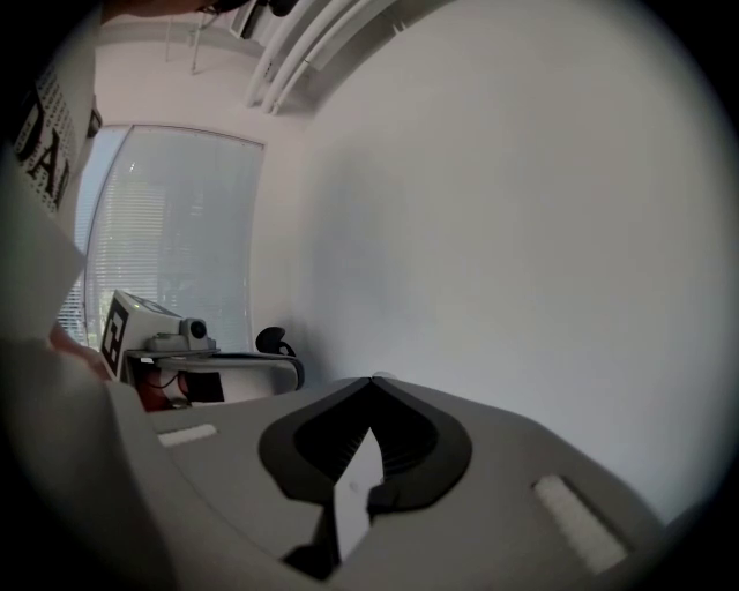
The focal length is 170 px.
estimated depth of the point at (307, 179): 112.2 centimetres.
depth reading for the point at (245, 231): 110.9 centimetres.
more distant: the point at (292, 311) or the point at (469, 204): The point at (292, 311).
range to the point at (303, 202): 116.0 centimetres.
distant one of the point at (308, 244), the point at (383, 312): The point at (308, 244).
